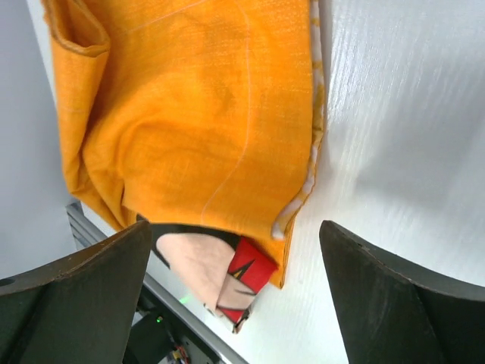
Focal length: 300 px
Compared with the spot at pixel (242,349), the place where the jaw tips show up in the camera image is higher.
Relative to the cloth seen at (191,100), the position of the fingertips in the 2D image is lower.
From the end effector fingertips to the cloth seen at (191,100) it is 10.0 cm.
